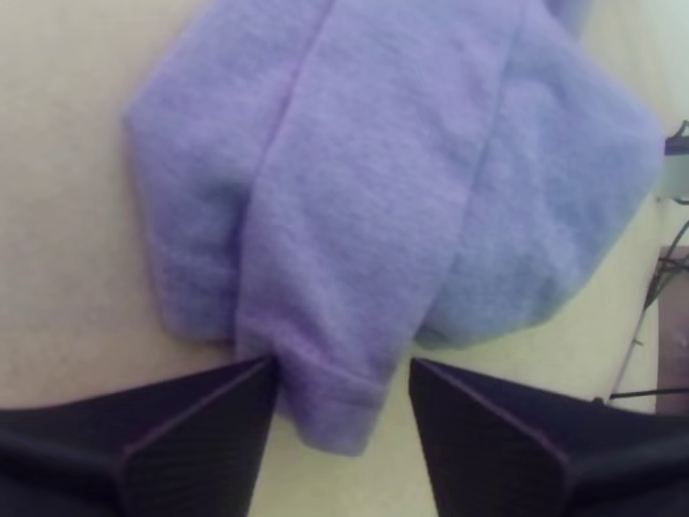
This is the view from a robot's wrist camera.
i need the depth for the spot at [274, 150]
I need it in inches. Approx. 4.0 inches
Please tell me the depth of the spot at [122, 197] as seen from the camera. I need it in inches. Approx. 4.1 inches
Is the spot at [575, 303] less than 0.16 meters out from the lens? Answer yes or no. No
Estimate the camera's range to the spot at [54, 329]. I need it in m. Approx. 0.093 meters
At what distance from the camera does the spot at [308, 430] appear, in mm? Approx. 111 millimeters
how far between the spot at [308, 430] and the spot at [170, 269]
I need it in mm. Approx. 54 millimeters
